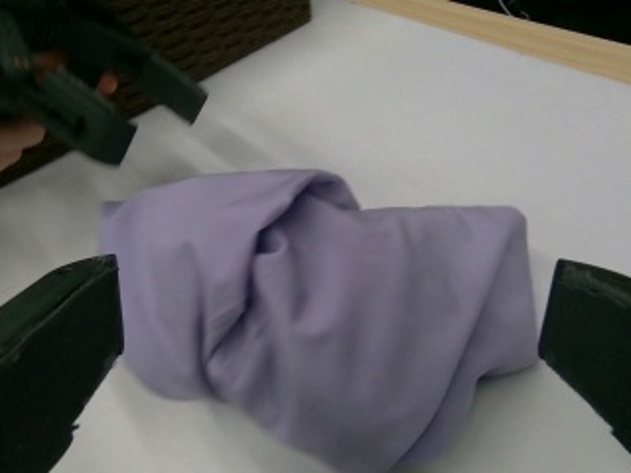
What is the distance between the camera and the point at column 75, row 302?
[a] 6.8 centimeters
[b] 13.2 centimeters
[a] 6.8 centimeters
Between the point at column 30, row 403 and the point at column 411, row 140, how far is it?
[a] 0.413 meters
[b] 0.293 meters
[b] 0.293 meters
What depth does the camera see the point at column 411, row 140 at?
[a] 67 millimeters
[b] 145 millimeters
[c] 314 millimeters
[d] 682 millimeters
[c] 314 millimeters
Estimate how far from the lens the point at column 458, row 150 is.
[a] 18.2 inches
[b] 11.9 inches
[b] 11.9 inches
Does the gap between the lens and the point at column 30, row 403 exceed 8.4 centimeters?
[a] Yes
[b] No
[b] No
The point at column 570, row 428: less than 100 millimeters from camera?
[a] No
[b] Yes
[a] No
